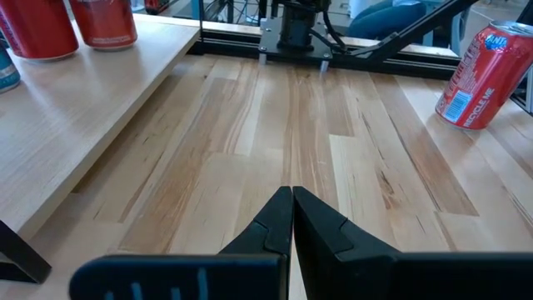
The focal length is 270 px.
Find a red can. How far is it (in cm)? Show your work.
Pixel: (493, 67)
Endpoints: (463, 58), (514, 89)
Apparent size = √((514 - 463)² + (89 - 58)²) = 60 px
True size ≈ 6.7 cm
Depth = focal length · true size / apparent size = 270 · 6.7 / 60 = 30.1 cm
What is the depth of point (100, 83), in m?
0.29
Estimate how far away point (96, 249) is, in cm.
19.2
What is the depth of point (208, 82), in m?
0.40
